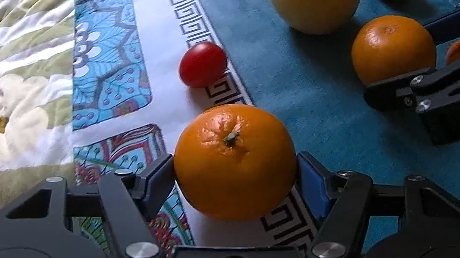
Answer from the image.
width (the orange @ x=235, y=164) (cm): 5.3
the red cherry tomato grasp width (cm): 3.5
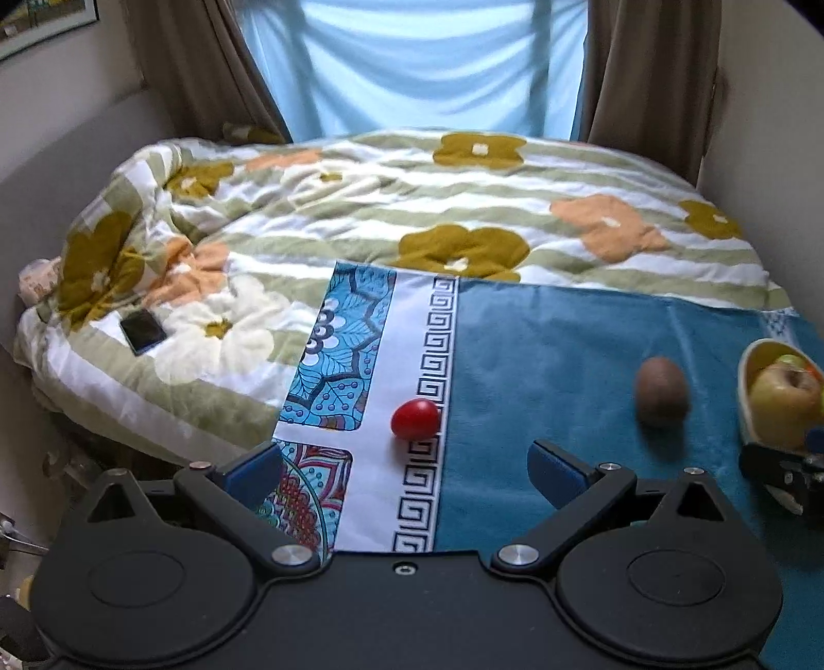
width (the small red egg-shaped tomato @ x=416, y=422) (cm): 3.3
